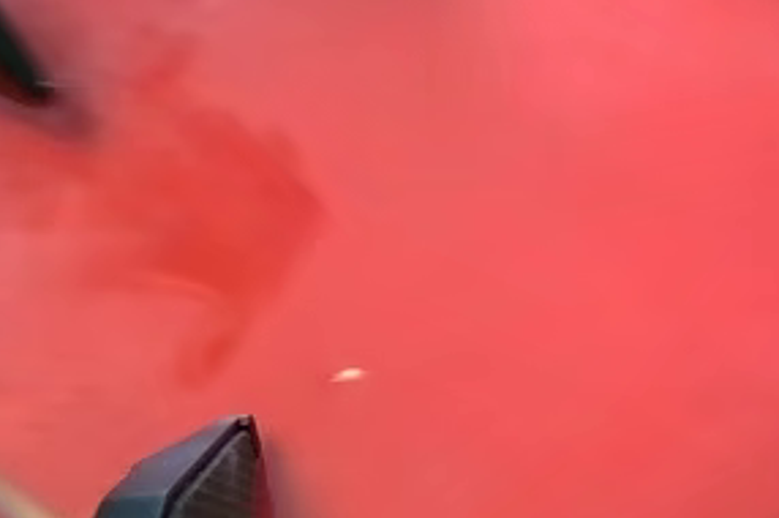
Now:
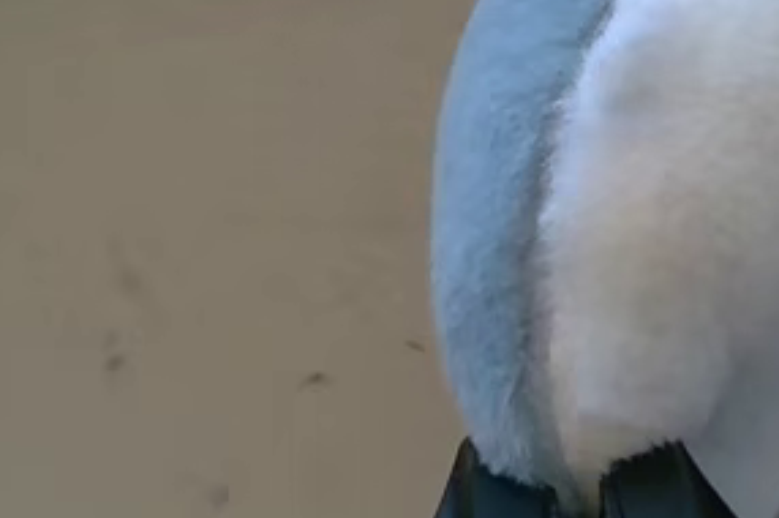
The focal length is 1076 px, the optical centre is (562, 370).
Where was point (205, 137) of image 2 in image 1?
out of view
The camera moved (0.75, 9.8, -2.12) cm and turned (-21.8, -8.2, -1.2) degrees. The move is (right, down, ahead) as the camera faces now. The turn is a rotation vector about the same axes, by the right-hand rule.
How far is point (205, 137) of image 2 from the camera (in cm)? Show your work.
Match in image 1: out of view, so can't triangulate
Depth ≈ 17.3 cm
